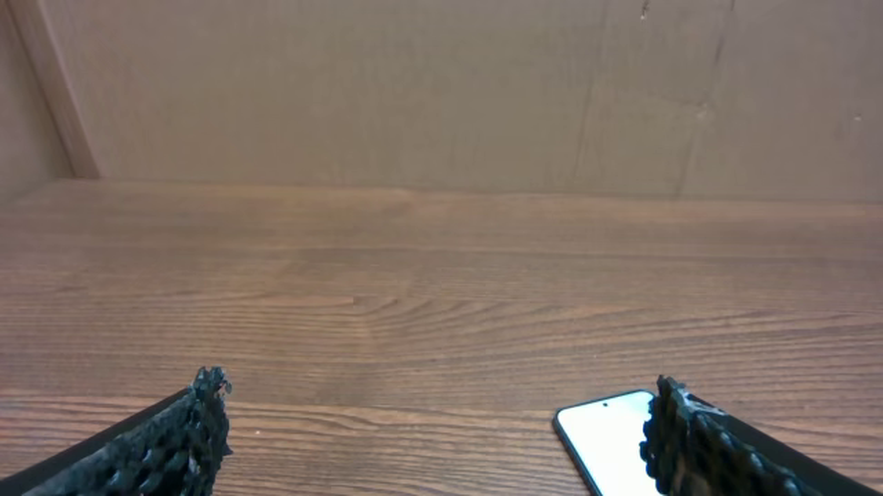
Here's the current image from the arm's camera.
Q: Does the phone located at (x=599, y=426) lie on the left-hand or right-hand side of the gripper?
A: right
Q: What's the range from the camera to the phone located at (x=599, y=426), in mm? A rough figure will do. Digits only.
A: 282
Q: Camera frame question: should the TCP go up or down to point at the phone located at (x=599, y=426)?
A: down
